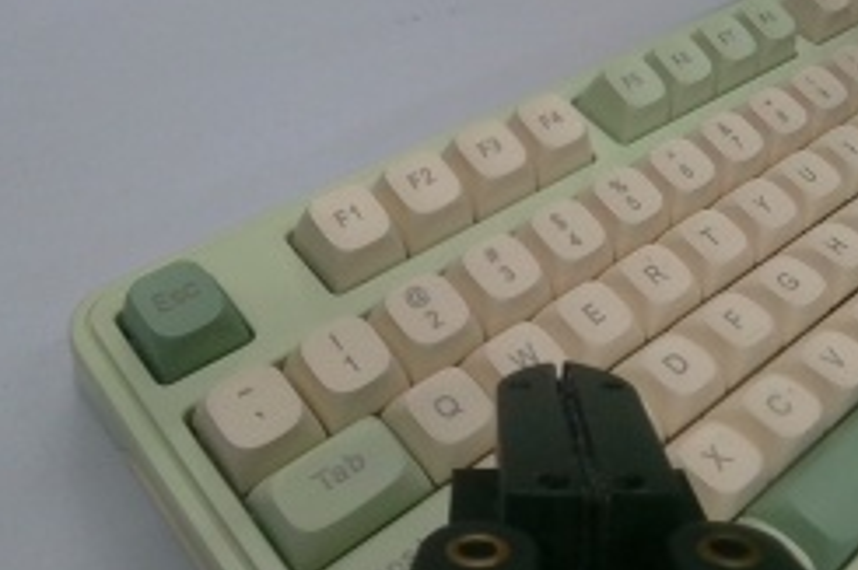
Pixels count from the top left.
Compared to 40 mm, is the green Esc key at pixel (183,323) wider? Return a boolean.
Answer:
False
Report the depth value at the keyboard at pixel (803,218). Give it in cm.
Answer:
18.3 cm.
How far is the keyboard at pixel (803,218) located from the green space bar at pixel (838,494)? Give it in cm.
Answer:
7.6 cm.
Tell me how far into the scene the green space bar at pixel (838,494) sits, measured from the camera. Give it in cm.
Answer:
13.8 cm.
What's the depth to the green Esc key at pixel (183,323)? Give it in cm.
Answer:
13.8 cm.
